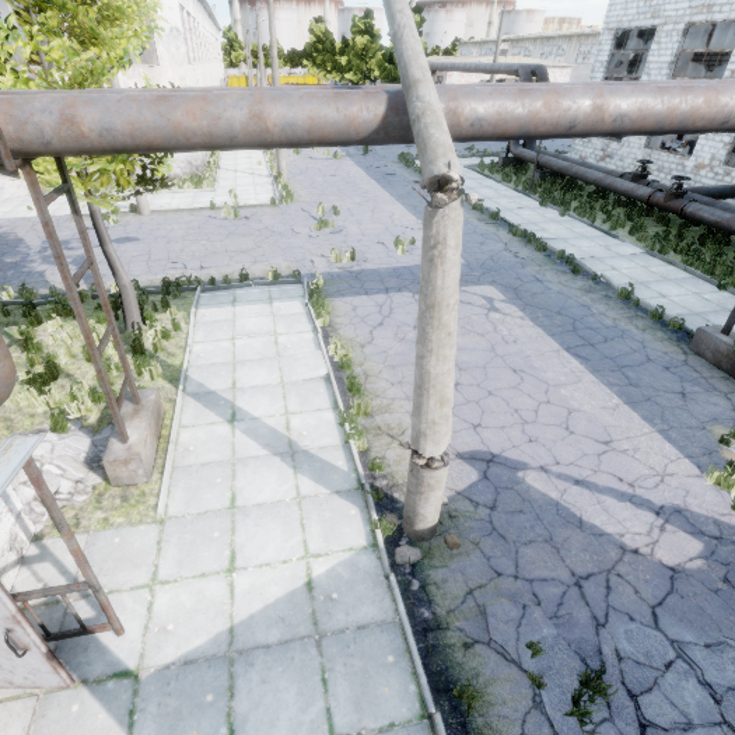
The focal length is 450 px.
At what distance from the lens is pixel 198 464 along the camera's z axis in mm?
7411

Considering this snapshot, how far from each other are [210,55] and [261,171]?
86.5ft

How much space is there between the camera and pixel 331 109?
478 cm

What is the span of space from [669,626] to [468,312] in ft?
25.9

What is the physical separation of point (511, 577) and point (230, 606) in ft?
11.9

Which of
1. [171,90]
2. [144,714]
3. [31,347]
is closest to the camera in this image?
[144,714]

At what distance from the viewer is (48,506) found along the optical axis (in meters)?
3.85

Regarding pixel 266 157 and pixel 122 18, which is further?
pixel 266 157

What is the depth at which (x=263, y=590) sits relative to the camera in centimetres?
577

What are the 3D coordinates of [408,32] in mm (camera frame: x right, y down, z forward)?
(432, -3696, 4855)

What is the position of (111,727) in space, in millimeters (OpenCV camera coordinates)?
(-2629, 3663, 4525)

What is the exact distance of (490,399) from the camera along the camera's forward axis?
9143mm

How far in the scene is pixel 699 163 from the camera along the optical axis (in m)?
20.8

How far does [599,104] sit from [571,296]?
8.28 metres

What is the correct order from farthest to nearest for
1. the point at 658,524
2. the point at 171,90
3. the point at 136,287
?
the point at 136,287
the point at 658,524
the point at 171,90

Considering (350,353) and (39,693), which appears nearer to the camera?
(39,693)

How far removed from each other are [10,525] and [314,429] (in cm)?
461

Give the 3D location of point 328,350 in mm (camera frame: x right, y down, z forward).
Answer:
(-950, -410, 10388)

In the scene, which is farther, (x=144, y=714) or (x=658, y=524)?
(x=658, y=524)

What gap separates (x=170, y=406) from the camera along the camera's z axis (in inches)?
337

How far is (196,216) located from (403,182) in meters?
11.5

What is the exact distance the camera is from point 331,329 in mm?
11176

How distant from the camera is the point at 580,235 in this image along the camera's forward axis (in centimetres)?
1749
